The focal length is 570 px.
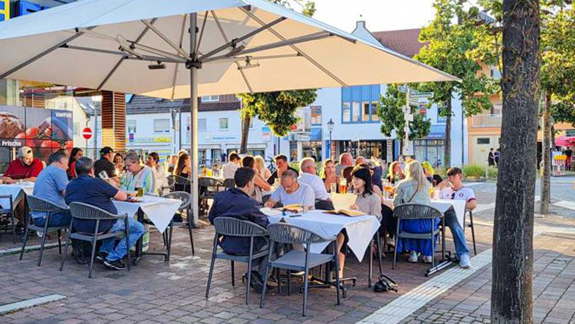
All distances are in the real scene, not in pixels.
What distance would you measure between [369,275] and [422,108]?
29858mm

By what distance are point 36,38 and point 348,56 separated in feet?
14.8

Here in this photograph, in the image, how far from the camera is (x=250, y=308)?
5.39 meters

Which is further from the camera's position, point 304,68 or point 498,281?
point 304,68

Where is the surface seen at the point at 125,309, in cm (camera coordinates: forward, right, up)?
(529, -150, -137)

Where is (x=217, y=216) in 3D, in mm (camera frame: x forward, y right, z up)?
(5691, -698, -546)

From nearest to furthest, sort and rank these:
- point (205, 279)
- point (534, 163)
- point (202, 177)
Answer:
point (534, 163), point (205, 279), point (202, 177)

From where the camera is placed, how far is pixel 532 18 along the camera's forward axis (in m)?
3.83

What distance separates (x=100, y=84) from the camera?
11.1 meters

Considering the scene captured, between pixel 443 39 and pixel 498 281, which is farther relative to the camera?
pixel 443 39

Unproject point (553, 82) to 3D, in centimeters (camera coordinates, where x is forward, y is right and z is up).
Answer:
(1201, 559, 167)

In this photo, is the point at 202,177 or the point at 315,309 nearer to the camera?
the point at 315,309

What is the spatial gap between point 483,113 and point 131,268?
42.4 m

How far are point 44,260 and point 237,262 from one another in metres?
2.51

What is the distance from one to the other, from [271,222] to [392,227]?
2619 millimetres

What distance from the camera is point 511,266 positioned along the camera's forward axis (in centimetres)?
396

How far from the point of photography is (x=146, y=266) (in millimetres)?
7180

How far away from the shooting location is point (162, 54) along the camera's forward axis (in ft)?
30.3

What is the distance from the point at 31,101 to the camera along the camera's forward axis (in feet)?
50.8

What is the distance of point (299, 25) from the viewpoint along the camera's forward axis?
7844 mm

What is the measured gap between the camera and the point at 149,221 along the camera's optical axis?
781cm

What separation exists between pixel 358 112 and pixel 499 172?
44.3m

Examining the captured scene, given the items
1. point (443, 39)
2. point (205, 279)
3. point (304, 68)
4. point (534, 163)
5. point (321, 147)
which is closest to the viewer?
point (534, 163)
